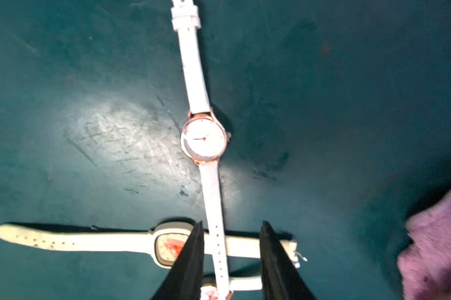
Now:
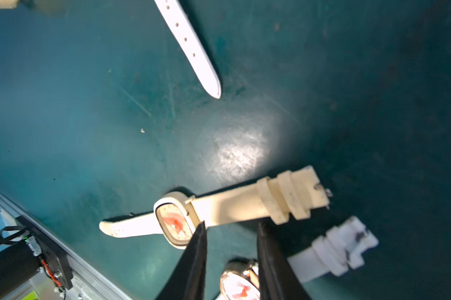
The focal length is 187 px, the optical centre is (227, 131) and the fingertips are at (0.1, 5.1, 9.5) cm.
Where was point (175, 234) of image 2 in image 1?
[169, 256]
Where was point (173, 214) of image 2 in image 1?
[175, 241]
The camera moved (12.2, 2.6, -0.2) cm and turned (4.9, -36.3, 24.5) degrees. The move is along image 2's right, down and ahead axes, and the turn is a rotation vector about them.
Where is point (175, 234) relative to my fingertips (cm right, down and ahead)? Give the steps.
Same point in image 1: (169, 256)
Lens distortion: small
Without the rotation = (169, 256) rotated by (-4.9, 36.3, -24.5) degrees = (362, 283)
Shift in x = 362 - 175 = 187 px
Pixels from centre = 362 - 227 = 135 px
Depth = (focal length * move right - pixels from centre * move ahead) / shift = (187 * 12.2 - 135 * (-0.2)) / 187 = (2281.4 - (-27)) / 187 = 2308.4 / 187 = 12.3 cm
Right of the camera ≈ -3.5 cm
Down from the camera ≈ 6.3 cm
Offset = (right, down, depth) - fingertips = (-3.5, 6.3, 12.3) - (0.1, 5.1, 9.5) = (-3.6, 1.2, 2.8) cm
Between the fingers? no
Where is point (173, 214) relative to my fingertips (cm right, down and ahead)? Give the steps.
Same point in image 1: (175, 241)
Lens distortion: small
Without the rotation = (175, 241) rotated by (-4.9, 36.3, -24.5) degrees = (361, 264)
Shift in x = 361 - 173 = 188 px
Pixels from centre = 361 - 227 = 134 px
Depth = (focal length * move right - pixels from centre * move ahead) / shift = (187 * 12.2 - 134 * (-0.2)) / 188 = (2281.4 - (-26.8)) / 188 = 2308.2 / 188 = 12.3 cm
Right of the camera ≈ -3.6 cm
Down from the camera ≈ 5.1 cm
Offset = (right, down, depth) - fingertips = (-3.6, 5.1, 12.3) - (0.1, 5.1, 9.5) = (-3.7, 0.0, 2.8) cm
Between the fingers? no
